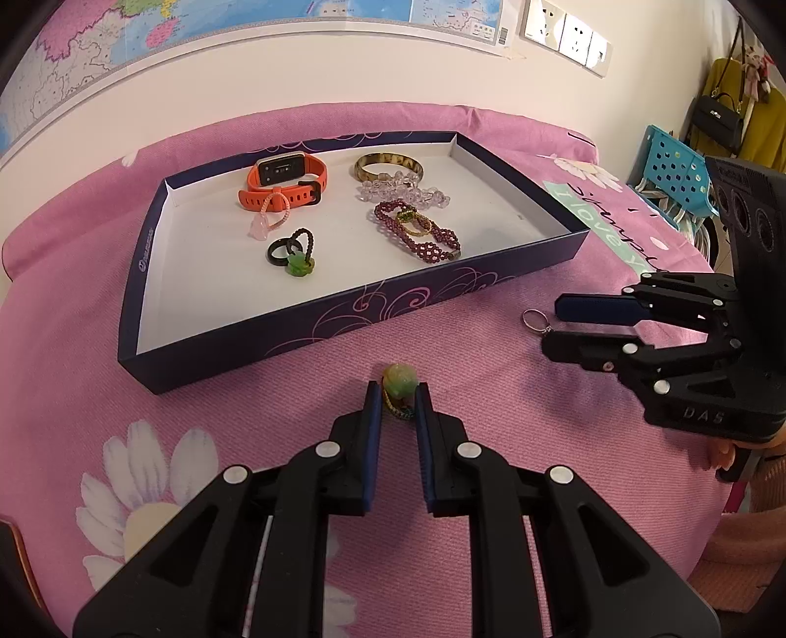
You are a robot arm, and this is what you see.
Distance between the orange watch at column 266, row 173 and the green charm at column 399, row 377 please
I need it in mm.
201
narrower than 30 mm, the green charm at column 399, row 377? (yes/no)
yes
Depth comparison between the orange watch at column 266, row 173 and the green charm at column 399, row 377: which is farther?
orange watch
